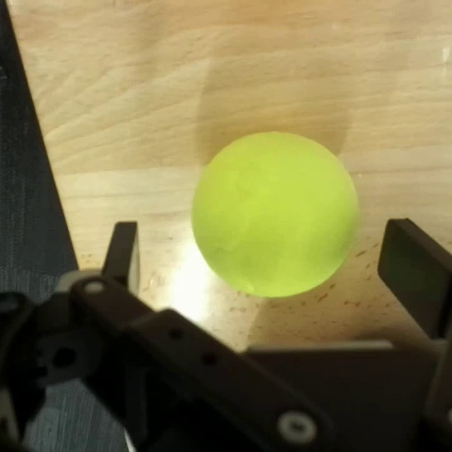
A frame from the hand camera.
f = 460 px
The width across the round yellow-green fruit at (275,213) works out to 6 cm.
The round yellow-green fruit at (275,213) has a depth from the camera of 15 cm.
